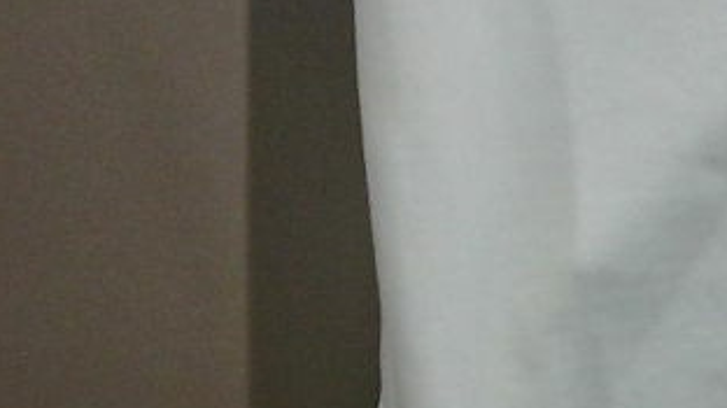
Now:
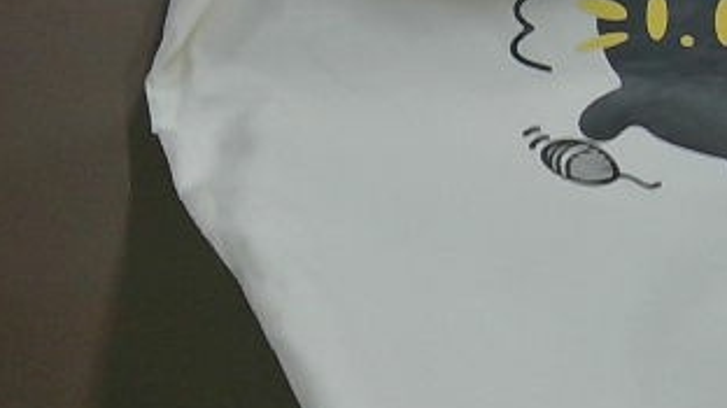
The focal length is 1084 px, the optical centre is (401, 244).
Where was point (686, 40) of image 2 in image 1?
out of view
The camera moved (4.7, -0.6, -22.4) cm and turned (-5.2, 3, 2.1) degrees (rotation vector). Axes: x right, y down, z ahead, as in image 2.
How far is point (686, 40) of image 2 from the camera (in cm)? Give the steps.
Same point in image 1: out of view, so can't triangulate
Depth by eye ≈ 44.6 cm
